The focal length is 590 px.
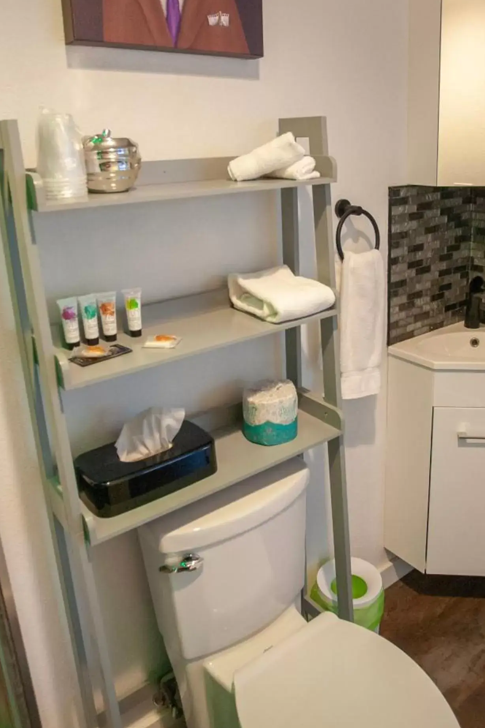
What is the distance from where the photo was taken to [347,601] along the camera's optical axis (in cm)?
164

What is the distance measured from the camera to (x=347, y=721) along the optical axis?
1.23m

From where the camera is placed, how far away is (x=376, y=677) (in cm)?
130

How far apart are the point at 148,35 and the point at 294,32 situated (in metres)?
0.43

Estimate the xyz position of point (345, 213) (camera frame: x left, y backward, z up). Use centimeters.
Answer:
(-28, -156, 41)

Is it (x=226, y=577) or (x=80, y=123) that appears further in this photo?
(x=226, y=577)

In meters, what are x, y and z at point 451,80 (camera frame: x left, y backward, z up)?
(-0.58, -1.53, 0.79)

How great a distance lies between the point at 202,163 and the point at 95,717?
132 cm

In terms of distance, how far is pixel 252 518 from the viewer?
4.49ft

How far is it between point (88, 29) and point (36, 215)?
36 centimetres

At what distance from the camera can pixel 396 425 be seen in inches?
76.5

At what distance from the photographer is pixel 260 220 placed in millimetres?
1472

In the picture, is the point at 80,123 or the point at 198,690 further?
the point at 198,690

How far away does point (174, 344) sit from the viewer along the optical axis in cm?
117

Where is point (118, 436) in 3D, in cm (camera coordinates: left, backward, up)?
(27, -137, -15)

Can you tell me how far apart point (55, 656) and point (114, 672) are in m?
0.18

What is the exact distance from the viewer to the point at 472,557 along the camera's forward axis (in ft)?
6.40

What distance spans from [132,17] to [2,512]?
1.04m

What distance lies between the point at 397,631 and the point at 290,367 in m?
1.01

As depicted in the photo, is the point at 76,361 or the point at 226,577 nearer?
the point at 76,361

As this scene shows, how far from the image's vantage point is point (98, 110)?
1.18 metres
